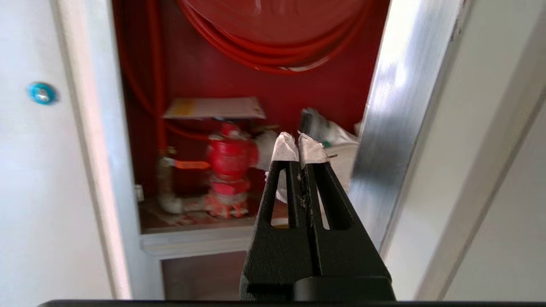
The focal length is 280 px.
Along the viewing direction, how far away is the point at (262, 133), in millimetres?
662 mm

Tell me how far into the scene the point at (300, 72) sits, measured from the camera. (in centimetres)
60.3 cm

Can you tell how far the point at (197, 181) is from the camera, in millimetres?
687 mm

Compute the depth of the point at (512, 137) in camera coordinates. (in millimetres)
480 mm

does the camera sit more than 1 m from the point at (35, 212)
no

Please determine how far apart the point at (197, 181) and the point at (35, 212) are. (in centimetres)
45.2 cm

